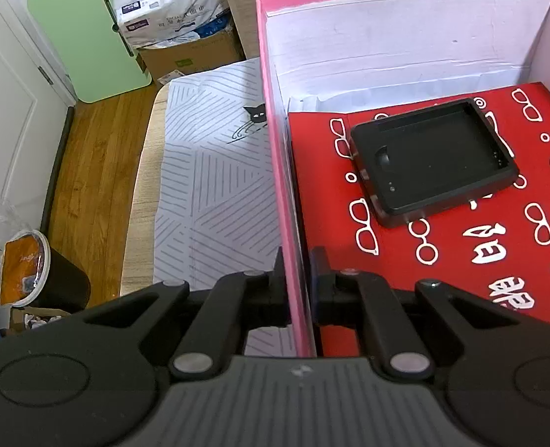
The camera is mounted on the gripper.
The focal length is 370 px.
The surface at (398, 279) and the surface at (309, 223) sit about 0.05 m from each other.
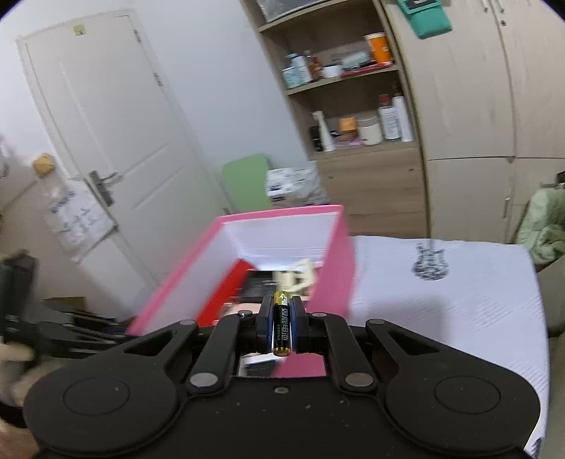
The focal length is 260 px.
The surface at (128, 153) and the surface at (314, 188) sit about 1.02 m from each other.
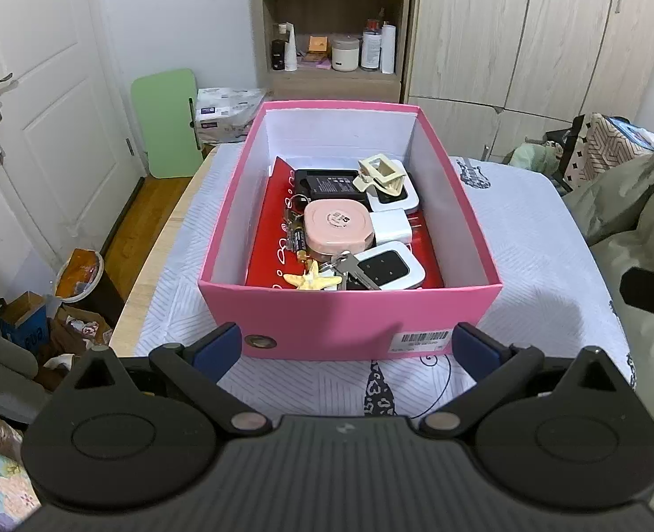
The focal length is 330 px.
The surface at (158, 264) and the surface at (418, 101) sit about 1.01 m from each other.
